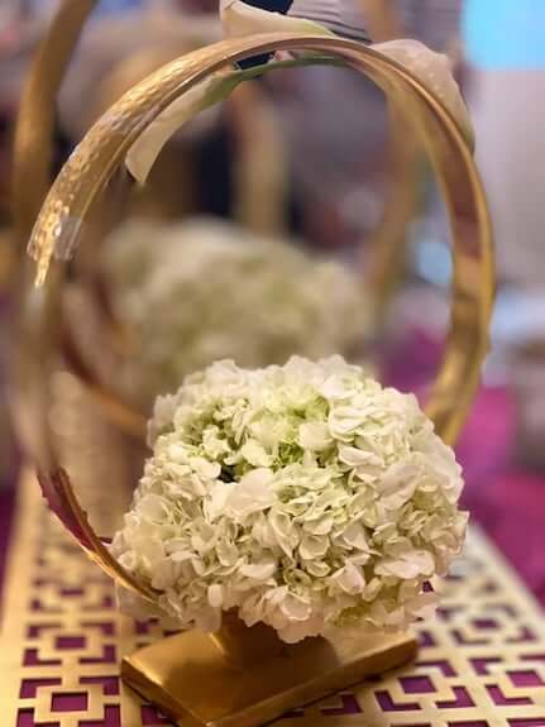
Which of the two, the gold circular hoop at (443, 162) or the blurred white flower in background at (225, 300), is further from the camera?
The blurred white flower in background.
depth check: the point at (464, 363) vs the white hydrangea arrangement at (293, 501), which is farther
The point at (464, 363).
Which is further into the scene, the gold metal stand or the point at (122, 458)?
The point at (122, 458).
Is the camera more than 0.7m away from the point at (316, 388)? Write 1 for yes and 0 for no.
1
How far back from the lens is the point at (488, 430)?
1.82m.
